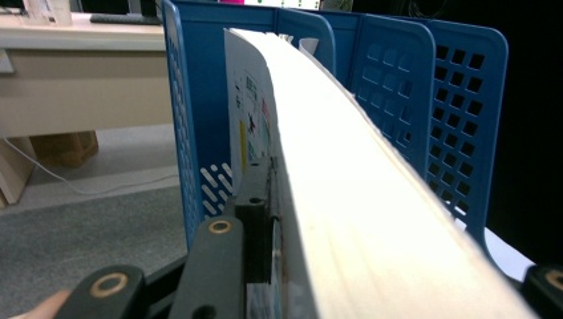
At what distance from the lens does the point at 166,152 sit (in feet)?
5.931

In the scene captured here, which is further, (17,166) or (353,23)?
(17,166)

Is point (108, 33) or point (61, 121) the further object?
point (61, 121)

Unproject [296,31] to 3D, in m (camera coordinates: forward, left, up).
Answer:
(0.202, -0.011, 0.090)

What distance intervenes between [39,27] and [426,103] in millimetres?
1397

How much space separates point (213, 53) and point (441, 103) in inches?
8.72

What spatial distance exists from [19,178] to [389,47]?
174.8 cm

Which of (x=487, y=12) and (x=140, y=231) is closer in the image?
(x=487, y=12)

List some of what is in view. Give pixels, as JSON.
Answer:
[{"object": "thick book", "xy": [371, 219]}]

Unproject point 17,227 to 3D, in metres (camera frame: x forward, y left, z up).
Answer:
(1.185, 1.090, -0.282)

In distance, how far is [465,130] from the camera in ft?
0.936

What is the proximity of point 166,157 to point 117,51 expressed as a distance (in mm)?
738

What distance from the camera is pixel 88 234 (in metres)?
1.190

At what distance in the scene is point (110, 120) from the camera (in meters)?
1.299

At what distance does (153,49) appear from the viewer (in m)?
1.197

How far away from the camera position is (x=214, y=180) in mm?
278

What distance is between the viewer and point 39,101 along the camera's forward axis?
3.757ft

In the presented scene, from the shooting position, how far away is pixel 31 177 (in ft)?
4.798
